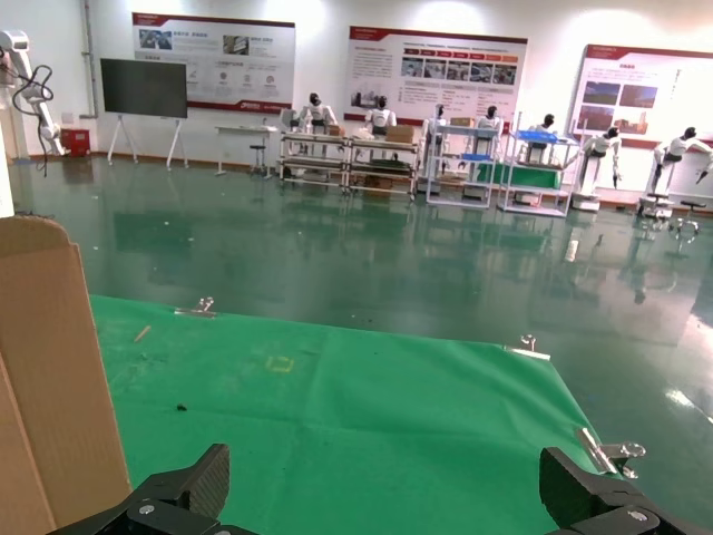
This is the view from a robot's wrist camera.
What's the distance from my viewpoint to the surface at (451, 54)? About 455.8 cm from the camera.
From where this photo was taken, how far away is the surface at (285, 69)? Close to 479.5 cm.
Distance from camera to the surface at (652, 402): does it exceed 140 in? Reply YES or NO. NO
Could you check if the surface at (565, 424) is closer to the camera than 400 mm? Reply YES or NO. NO
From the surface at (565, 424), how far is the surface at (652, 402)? I'd say 127.7 cm.
